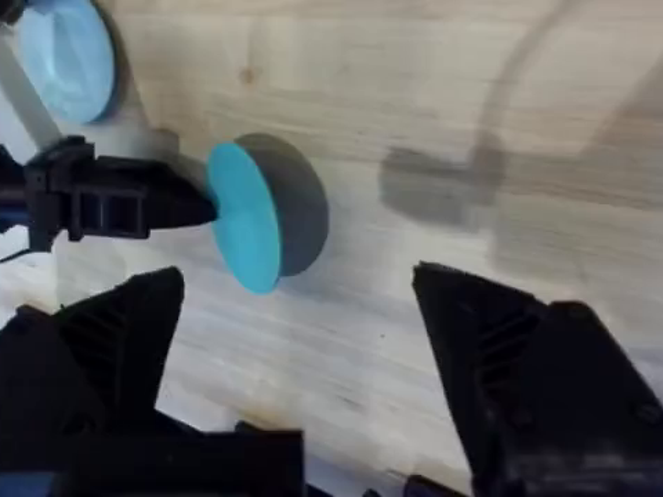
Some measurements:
(1) How far does the camera sit from point (x=82, y=245), in meters? Digits only.
Solution: 0.512
(2) How far does the camera sit from point (x=40, y=57), in meters? Digits only.
Solution: 0.437
(3) How far does the camera sit from point (x=245, y=333), in meters? Digits only.
Solution: 0.447
(4) How far does the camera sit from point (x=375, y=98), in meters? Digits only.
Solution: 0.323
